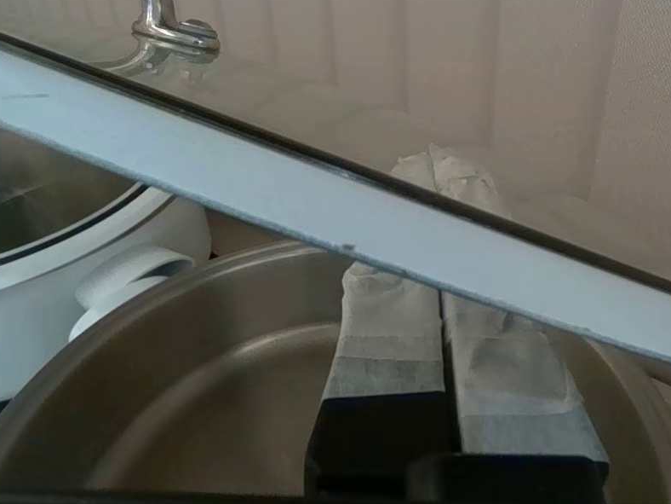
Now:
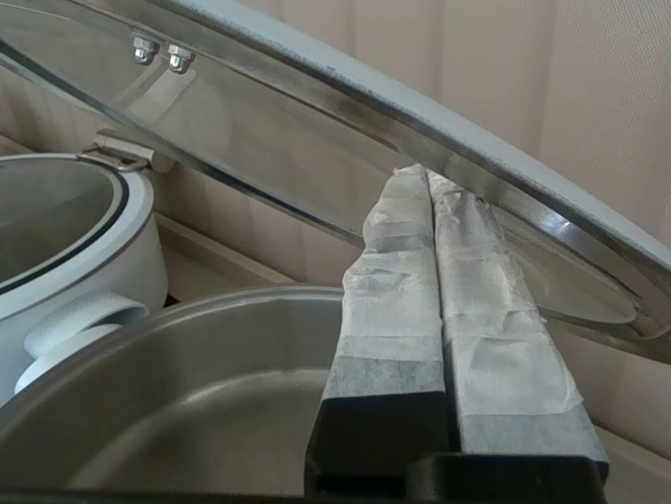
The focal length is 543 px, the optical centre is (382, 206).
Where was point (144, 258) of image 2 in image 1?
[186, 213]
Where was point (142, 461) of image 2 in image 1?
[197, 412]
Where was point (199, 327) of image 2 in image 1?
[250, 277]
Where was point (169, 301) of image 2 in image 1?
[212, 254]
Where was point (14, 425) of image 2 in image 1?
[70, 372]
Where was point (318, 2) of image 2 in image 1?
out of view
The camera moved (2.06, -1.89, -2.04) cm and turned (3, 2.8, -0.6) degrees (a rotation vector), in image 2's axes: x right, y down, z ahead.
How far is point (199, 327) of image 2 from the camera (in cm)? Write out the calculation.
In image 1: (250, 277)
Lens distortion: small
With the camera's turn undone = (250, 277) rotated by (-3, -2.8, 0.6) degrees = (219, 306)
Parallax in y = 306 - 327 = -21 px
Pixels from centre = 306 - 206 = 100 px
Depth = (focal length * move down - pixels from centre * move ahead) / parallax = (543 * (-1.89) - 100 * (-2.04)) / (-21) = (-1026.27 - (-204)) / (-21) = -822.27 / (-21) = 39.2 cm
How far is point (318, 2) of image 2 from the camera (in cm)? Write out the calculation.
In image 1: out of view, so can't triangulate
Depth by eye ≈ 42.3 cm
